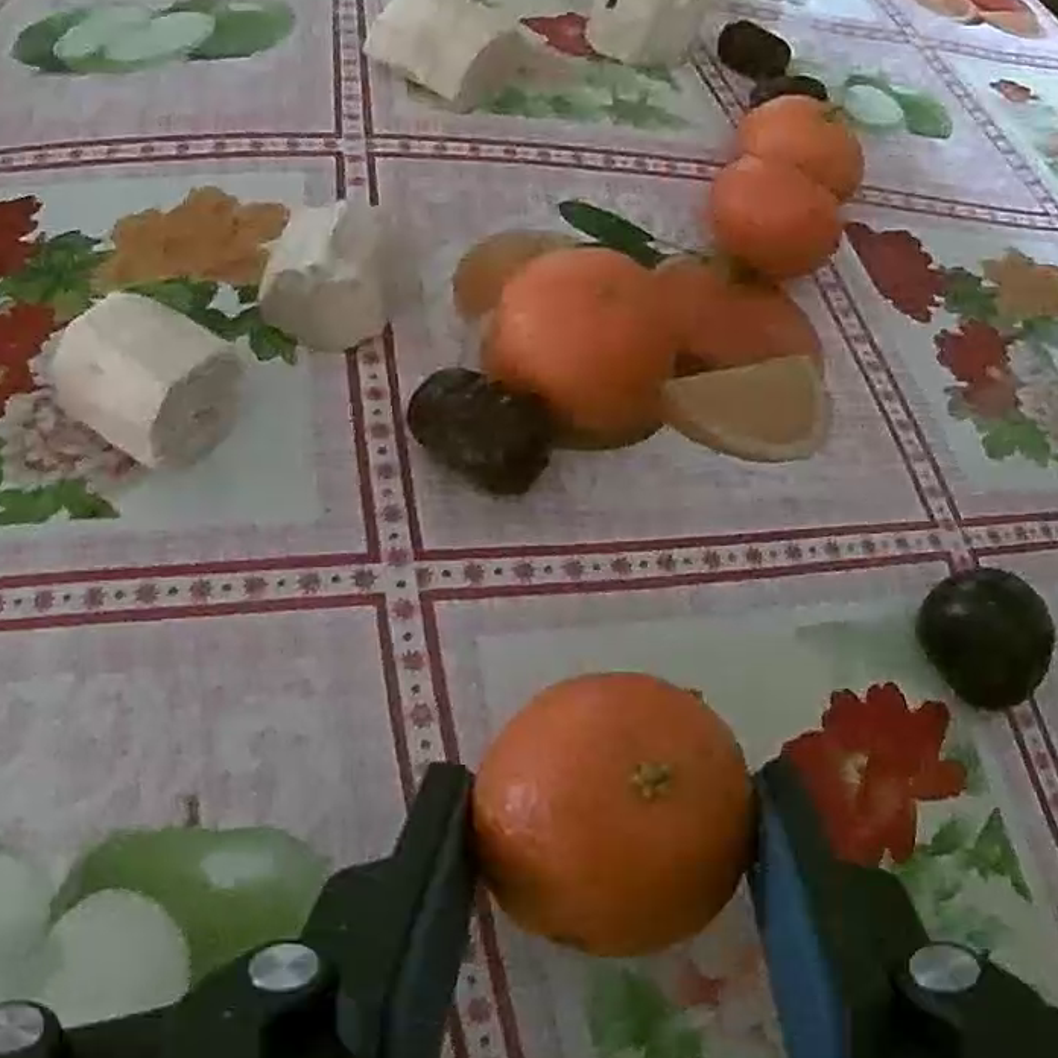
the orange width:
3.4 cm
the orange observed depth:
10.2 cm
